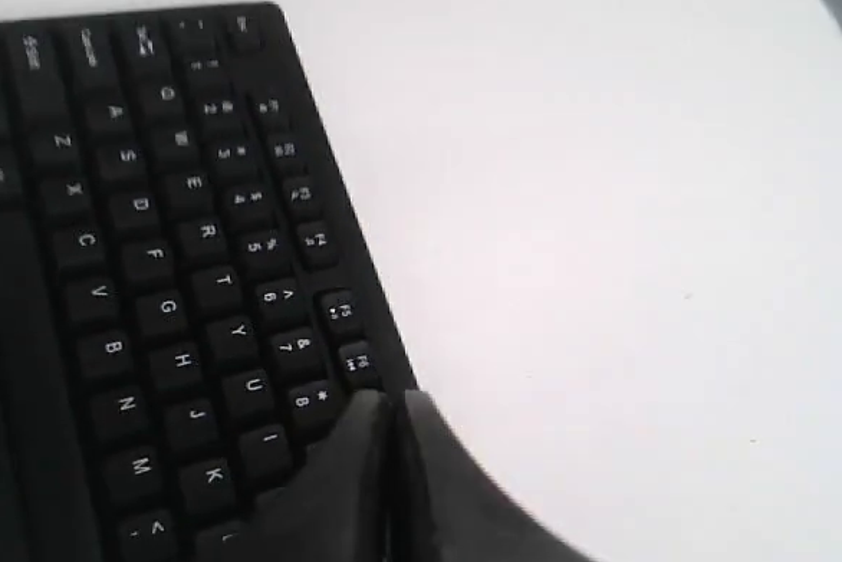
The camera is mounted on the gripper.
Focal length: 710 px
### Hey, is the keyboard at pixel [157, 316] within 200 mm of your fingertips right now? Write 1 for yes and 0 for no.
1

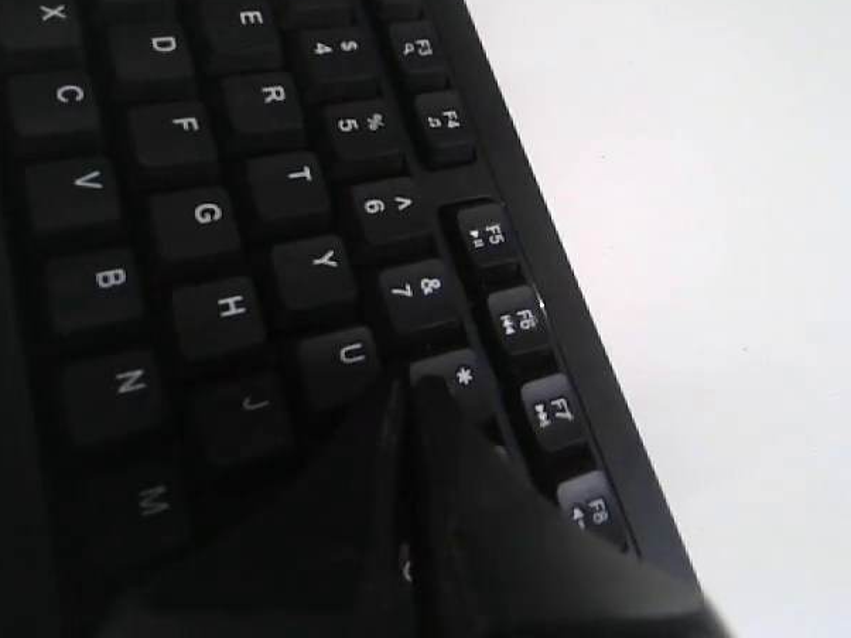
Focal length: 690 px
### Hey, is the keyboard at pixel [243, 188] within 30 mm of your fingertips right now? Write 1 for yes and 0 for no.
0

